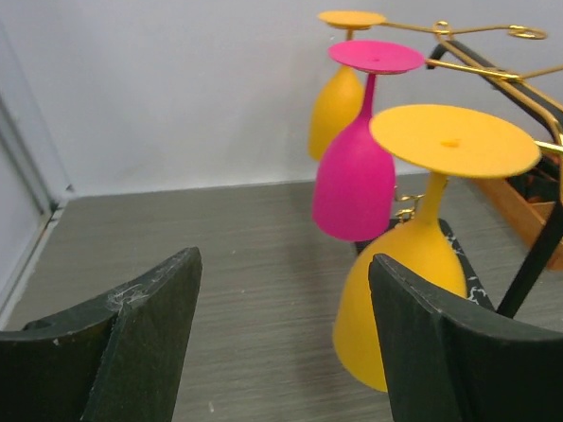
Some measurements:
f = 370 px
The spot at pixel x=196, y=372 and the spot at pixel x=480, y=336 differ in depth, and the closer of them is the spot at pixel x=480, y=336.
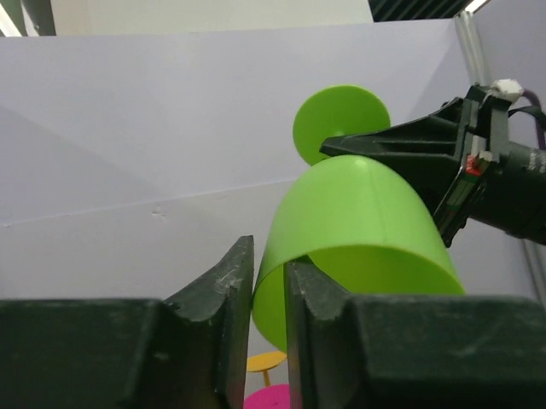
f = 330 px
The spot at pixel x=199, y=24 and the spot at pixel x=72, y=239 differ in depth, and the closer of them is the spot at pixel x=72, y=239.
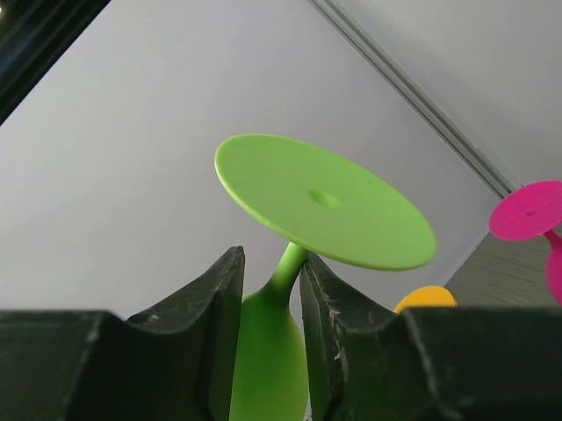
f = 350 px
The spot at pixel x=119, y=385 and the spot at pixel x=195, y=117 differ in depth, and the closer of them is the spot at pixel x=119, y=385.
